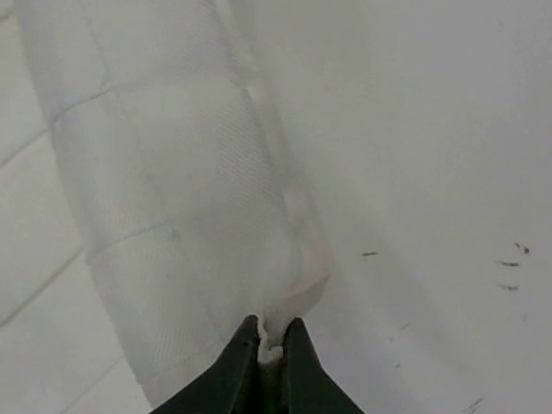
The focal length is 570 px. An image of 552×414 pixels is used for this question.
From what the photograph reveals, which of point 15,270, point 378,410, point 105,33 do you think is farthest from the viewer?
point 378,410

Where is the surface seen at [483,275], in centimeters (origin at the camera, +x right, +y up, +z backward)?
(11.1, -3.7, -29.6)

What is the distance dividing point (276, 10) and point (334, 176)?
7.8 centimetres

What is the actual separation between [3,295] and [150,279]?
79 mm

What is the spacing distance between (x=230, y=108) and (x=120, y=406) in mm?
155

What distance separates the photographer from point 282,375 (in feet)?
0.33

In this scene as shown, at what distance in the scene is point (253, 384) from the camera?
94mm

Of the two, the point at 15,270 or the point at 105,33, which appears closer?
the point at 105,33

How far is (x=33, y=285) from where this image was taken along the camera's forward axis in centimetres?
25.7

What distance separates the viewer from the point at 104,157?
234 millimetres

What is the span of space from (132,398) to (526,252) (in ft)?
0.72

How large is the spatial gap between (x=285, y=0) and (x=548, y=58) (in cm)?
13.3

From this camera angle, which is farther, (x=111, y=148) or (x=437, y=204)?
(x=437, y=204)

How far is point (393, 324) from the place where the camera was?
292 mm

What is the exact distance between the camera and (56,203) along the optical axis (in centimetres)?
25.0

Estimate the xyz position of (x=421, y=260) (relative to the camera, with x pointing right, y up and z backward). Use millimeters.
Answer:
(75, -28, -288)

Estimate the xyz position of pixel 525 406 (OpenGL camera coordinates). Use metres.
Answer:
(0.147, -0.117, -0.318)

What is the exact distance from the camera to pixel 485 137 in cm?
28.1

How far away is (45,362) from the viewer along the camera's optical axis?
0.870 ft

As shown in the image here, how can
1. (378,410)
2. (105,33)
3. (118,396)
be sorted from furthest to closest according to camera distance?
(378,410), (118,396), (105,33)

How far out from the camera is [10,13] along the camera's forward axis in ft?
0.76

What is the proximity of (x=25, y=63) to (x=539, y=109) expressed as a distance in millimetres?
238

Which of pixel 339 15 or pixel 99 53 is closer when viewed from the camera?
pixel 99 53
